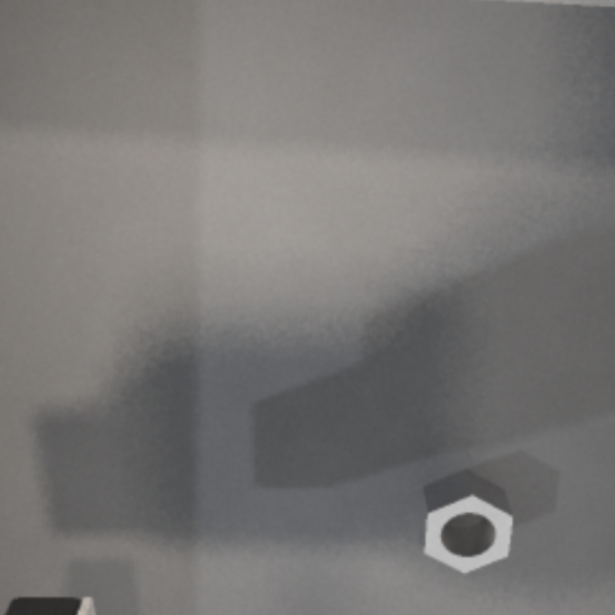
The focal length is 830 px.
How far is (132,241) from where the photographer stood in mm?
148

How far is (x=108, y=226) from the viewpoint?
0.147 m

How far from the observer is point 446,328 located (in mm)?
153

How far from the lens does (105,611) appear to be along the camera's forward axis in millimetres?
185

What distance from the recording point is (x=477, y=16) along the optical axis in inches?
5.08

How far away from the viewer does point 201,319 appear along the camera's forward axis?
15.4 cm

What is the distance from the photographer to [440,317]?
0.152 meters
